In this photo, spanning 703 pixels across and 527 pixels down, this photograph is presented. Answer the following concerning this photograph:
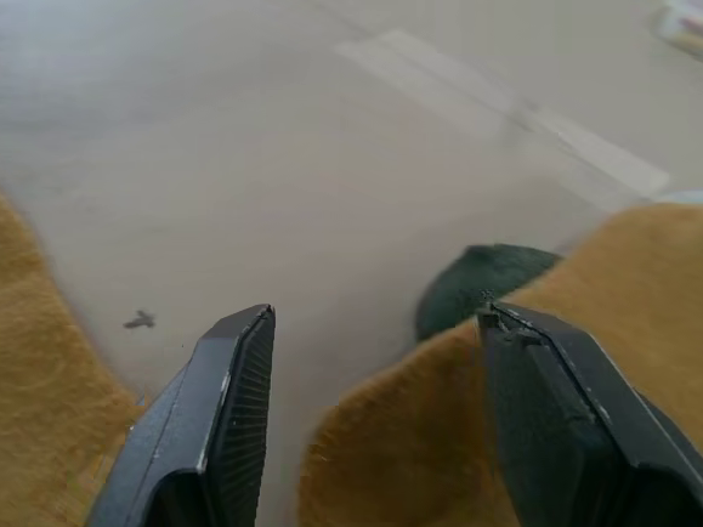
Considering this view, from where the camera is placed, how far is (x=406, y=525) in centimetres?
9.7

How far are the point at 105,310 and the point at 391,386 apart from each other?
0.092m

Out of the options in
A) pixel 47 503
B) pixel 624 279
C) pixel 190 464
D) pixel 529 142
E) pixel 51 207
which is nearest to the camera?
pixel 190 464

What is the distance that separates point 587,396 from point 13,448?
11.4 centimetres

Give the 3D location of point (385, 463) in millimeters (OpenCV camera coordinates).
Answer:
(7, 43, 102)

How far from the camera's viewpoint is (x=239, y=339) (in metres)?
0.079

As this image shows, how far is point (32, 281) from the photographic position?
13.4 centimetres

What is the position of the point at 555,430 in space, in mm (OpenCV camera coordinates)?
(28, 23, 66)

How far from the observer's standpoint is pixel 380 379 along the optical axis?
4.21 inches

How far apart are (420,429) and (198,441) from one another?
0.056 metres

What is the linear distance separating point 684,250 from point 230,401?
134 mm

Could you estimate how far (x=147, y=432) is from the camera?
0.063m

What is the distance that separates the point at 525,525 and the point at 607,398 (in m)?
0.025

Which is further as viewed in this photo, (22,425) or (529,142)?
(529,142)

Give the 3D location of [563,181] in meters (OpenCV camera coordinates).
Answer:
(0.100, -0.039, 0.229)

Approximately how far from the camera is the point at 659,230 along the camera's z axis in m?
0.143

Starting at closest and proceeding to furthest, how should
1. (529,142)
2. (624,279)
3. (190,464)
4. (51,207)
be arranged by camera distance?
1. (190,464)
2. (624,279)
3. (51,207)
4. (529,142)

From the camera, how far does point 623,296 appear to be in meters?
0.130

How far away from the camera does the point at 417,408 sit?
10.4 centimetres

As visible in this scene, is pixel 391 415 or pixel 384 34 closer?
pixel 391 415

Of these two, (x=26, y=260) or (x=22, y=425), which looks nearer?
(x=22, y=425)

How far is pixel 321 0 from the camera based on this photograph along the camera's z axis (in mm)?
319
